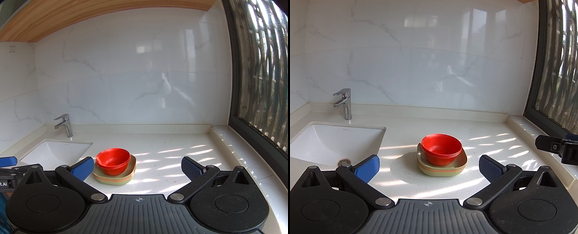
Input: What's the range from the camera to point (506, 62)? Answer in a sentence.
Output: From the look of it, point (506, 62) is 63.5 centimetres from the camera.
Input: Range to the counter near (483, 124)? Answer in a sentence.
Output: Looking through the camera, the counter near (483, 124) is about 72.7 centimetres away.
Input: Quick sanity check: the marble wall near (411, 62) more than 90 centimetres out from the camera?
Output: no
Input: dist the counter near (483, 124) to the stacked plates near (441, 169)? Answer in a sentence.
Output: The Euclidean distance from the counter near (483, 124) to the stacked plates near (441, 169) measures 44.2 centimetres.
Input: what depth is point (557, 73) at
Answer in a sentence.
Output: Point (557, 73) sits 55.5 centimetres from the camera.
